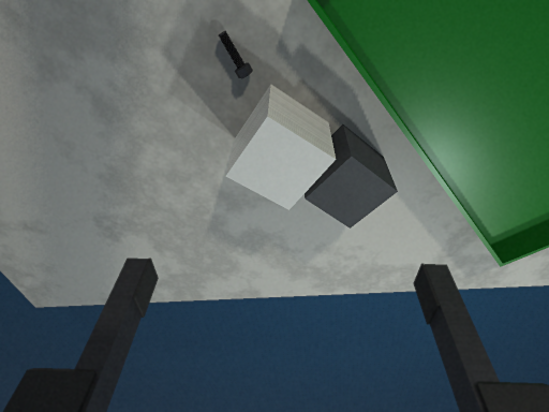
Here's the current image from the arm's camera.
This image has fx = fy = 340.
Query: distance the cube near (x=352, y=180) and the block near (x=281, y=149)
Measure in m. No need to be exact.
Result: About 0.05 m.
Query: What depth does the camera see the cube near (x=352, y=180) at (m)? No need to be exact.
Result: The depth is 0.22 m.
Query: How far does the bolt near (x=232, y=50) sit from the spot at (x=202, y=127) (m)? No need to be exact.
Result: Roughly 0.06 m in a straight line.
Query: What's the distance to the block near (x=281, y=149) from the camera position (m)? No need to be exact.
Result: It's about 0.20 m away.
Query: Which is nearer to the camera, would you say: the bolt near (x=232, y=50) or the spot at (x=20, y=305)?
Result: The bolt near (x=232, y=50) is closer to the camera.
